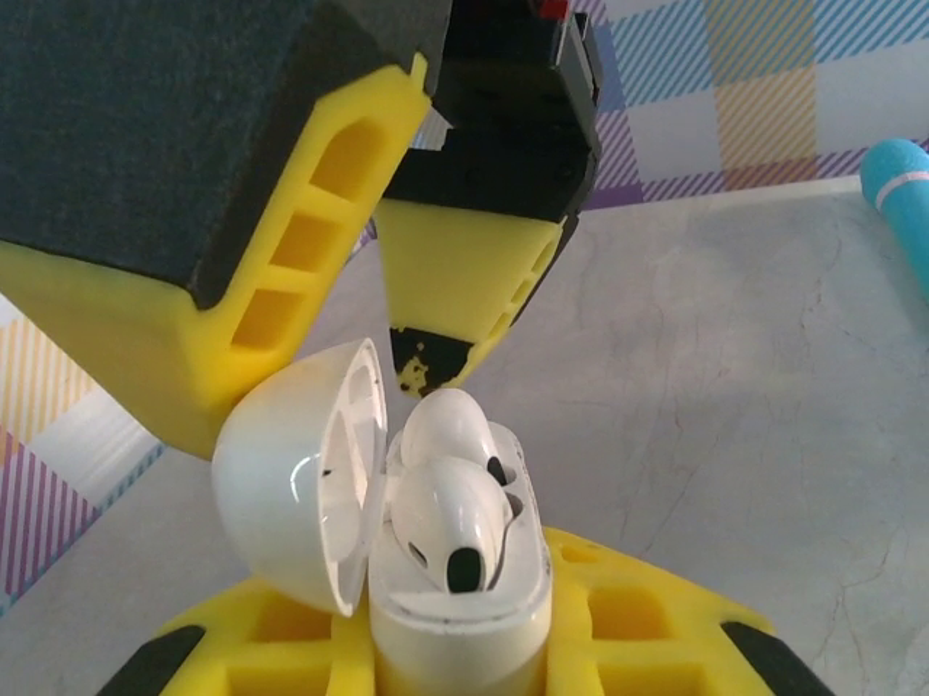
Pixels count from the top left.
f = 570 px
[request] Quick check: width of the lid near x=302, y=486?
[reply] Roughly 0.8 inches.
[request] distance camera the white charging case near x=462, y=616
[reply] 2.1 inches.
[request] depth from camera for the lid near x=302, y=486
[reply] It's 2.2 inches away.
